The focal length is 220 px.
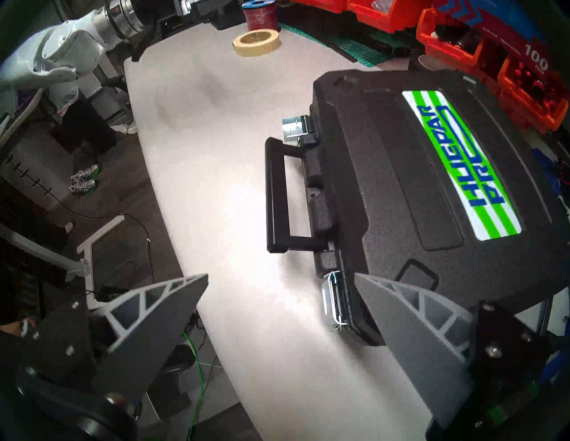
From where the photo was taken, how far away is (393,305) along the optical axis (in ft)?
0.245

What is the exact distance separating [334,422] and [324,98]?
30.1cm

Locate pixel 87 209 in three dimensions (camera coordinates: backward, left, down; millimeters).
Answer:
(-1571, 1600, -76)

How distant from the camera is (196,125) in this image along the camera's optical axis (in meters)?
0.379

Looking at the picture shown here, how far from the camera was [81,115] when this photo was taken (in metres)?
1.523

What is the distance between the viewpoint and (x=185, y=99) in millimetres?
430

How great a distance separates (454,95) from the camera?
0.180 m

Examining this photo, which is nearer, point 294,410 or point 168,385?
point 294,410

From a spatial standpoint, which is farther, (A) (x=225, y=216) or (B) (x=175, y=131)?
(B) (x=175, y=131)

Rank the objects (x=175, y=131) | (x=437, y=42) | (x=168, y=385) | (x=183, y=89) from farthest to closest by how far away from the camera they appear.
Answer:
(x=168, y=385)
(x=183, y=89)
(x=175, y=131)
(x=437, y=42)

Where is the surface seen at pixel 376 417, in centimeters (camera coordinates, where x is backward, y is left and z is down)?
(-16.2, -8.7, 18.2)

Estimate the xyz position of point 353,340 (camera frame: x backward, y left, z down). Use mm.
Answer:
(-198, -70, 118)

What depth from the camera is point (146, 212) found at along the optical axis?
4.759 ft

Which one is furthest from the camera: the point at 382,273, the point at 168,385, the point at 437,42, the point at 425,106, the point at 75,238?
the point at 75,238

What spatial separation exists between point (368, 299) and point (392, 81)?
0.707 feet

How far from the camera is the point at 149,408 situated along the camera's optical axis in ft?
2.388

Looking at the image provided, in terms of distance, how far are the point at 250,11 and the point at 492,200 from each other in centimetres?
66.3

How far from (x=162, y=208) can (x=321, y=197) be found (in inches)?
9.42

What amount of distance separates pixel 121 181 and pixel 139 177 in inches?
7.35

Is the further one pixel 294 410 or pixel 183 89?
pixel 183 89

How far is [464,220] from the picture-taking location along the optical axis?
0.125 metres

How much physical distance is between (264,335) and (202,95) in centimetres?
45.5

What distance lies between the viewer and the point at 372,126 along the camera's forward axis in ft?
0.560
